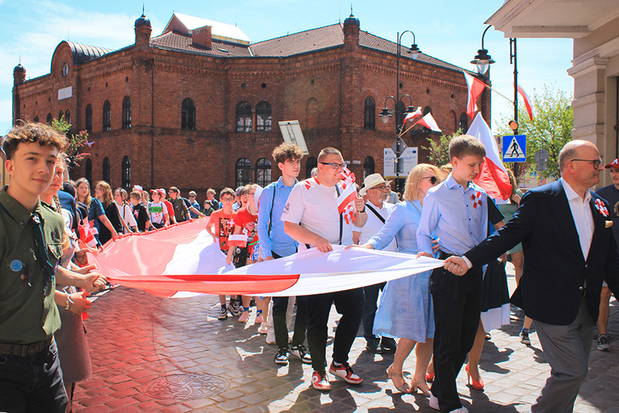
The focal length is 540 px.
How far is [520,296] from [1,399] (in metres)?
3.63

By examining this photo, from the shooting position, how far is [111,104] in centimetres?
4179

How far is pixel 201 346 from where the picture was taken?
283 inches

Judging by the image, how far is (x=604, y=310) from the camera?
7.01 meters

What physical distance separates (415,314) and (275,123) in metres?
37.7

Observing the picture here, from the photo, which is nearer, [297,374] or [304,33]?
[297,374]

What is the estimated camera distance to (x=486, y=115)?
48.3 meters

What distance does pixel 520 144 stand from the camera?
16.6m

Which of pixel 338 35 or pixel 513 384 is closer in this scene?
pixel 513 384

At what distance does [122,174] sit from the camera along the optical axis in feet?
133

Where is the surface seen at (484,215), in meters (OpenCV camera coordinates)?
(1.58, 0.08, 4.94)

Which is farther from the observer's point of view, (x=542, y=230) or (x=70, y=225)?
(x=70, y=225)

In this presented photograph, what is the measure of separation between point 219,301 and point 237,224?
2.71 metres

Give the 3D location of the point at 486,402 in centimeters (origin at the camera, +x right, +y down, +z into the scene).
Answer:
(166, 184, 513)

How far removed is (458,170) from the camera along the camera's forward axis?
4782 millimetres

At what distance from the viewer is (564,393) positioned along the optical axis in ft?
12.6

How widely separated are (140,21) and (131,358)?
3665cm

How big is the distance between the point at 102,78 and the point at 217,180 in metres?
12.4

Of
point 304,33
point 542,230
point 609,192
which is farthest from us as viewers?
point 304,33

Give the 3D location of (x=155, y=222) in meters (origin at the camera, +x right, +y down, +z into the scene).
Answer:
(-4.67, 0.49, 16.18)

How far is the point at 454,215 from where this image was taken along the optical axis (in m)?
4.79

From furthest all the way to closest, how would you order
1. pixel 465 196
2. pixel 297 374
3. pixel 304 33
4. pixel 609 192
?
1. pixel 304 33
2. pixel 609 192
3. pixel 297 374
4. pixel 465 196

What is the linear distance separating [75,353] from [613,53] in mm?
12198
